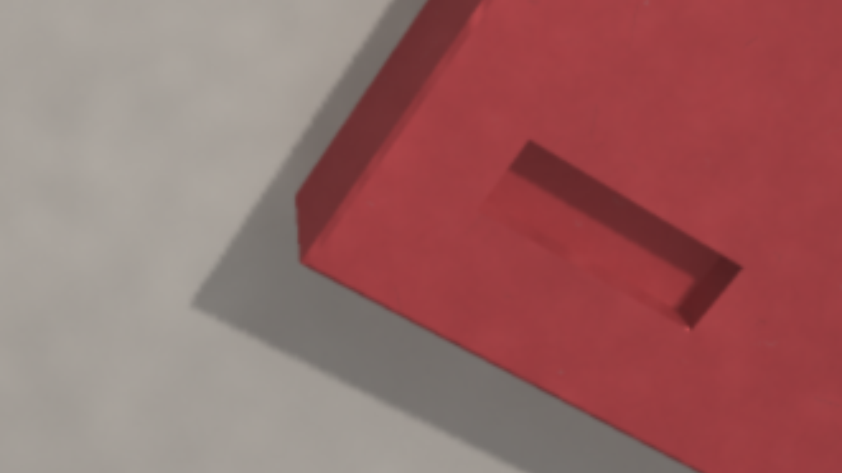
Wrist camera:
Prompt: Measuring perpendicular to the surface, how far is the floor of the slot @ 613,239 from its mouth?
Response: 0.3 centimeters

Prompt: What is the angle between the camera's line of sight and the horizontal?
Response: 62 deg

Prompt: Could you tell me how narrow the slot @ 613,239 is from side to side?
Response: 0.6 centimeters

